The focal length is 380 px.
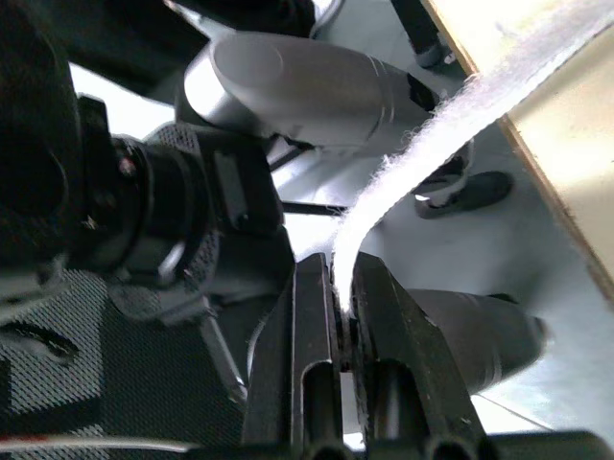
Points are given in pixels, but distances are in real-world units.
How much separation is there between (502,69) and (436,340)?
0.165 feet

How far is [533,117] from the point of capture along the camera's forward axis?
0.409 feet

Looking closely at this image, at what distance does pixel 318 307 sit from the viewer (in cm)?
7.6

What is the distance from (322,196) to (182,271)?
876 mm

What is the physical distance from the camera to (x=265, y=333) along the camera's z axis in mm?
73

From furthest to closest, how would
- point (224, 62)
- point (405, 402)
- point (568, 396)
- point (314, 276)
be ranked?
point (568, 396) → point (224, 62) → point (314, 276) → point (405, 402)

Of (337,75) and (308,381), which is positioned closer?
(308,381)

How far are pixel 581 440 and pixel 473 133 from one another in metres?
0.048

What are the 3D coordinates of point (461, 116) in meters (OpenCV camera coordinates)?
(0.026, -0.020, 0.063)

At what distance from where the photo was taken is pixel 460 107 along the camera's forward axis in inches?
2.51

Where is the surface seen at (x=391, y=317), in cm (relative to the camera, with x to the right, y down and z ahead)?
(1.6, 1.6, 7.2)

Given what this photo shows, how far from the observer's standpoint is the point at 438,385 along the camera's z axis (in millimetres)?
62

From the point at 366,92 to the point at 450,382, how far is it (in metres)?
0.297

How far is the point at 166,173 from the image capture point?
0.180m

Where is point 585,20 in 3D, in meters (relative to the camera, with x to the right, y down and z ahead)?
(0.045, -0.034, 0.060)

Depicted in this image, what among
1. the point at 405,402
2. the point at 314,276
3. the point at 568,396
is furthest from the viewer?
the point at 568,396

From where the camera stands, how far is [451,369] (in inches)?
2.62

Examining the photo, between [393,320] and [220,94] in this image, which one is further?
[220,94]

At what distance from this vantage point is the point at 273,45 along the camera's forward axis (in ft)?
0.909

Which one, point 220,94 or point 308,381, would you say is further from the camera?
point 220,94

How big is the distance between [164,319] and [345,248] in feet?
0.560

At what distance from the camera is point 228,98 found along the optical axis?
0.874ft
